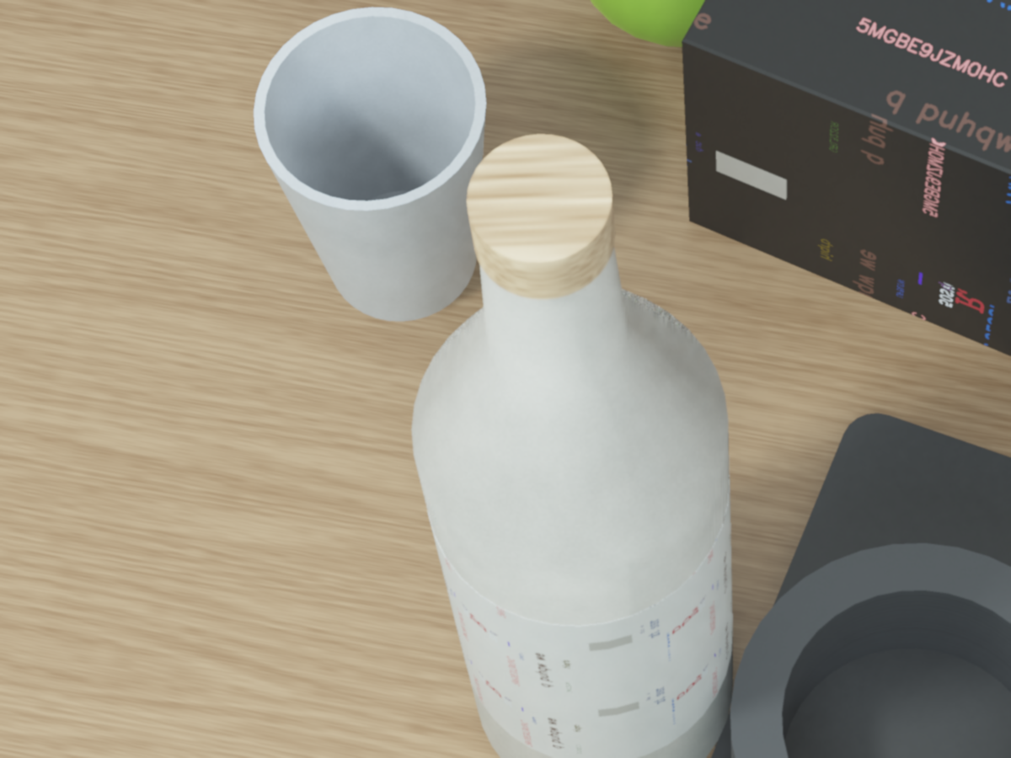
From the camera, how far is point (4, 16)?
1.026 metres

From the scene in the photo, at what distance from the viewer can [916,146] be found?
2.829ft

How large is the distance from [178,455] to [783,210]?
7.86 inches

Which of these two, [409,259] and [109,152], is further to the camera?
[109,152]

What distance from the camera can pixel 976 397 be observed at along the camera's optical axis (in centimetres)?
94.2

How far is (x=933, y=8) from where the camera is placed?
873 mm

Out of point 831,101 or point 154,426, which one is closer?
point 831,101

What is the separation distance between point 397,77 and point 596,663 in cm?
22.5

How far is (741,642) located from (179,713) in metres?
0.168

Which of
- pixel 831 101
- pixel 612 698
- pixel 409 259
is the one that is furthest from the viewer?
pixel 409 259

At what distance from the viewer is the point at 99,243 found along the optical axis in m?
0.987

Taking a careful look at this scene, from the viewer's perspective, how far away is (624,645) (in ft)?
2.549

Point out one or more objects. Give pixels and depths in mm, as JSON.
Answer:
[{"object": "cup", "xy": [376, 141], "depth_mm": 959}]

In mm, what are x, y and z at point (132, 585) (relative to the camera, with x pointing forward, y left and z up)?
(937, 113, -62)

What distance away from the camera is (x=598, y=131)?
99.1cm

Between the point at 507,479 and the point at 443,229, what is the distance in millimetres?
211

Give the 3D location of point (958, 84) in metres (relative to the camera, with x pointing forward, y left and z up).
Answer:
(0.862, -0.126, 0.082)

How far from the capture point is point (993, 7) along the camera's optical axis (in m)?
0.872
